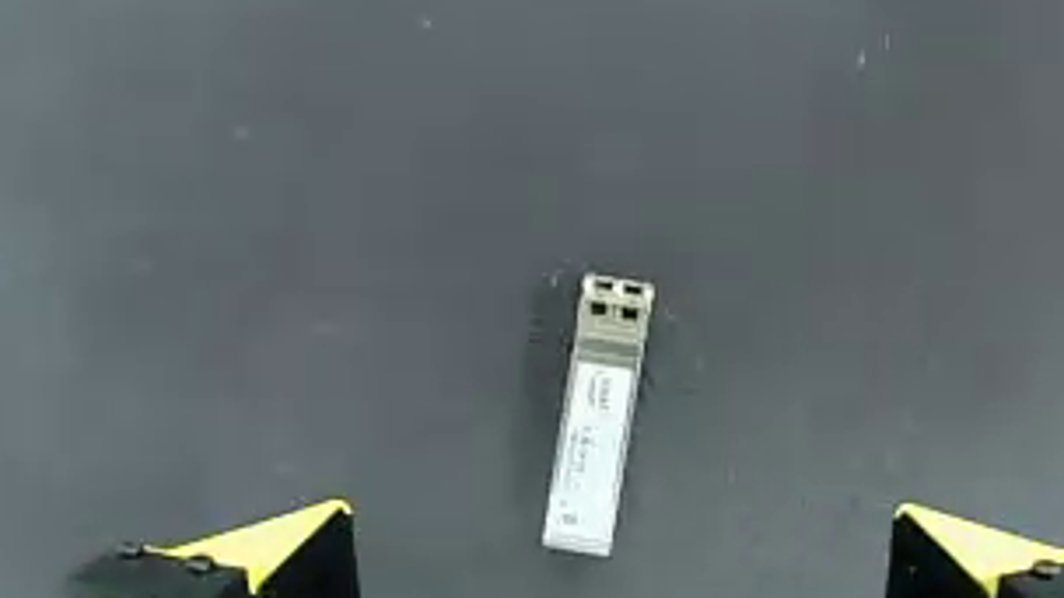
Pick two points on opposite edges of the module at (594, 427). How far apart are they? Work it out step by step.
Real size: about 5.6 cm
Endpoints: (575, 550), (619, 277)
Size in the image = sqrt((619 - 575)^2 + (550 - 277)^2) = 277 px
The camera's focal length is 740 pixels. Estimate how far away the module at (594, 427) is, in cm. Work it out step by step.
Distance from the camera = focal length * real size / size in the image = 740 * 5.6 / 277 = 15.0 cm
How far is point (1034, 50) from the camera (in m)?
0.162
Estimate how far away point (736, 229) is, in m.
0.155
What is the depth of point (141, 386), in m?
0.148
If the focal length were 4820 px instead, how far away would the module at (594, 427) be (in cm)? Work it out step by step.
Distance from the camera = focal length * real size / size in the image = 4820 * 5.6 / 277 = 97.4 cm
